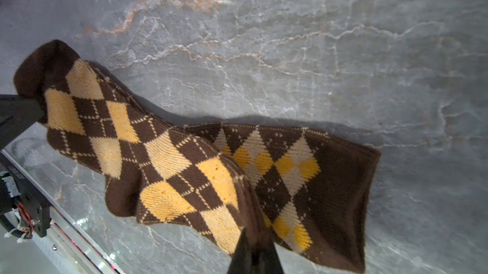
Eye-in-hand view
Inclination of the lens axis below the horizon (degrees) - 61 degrees
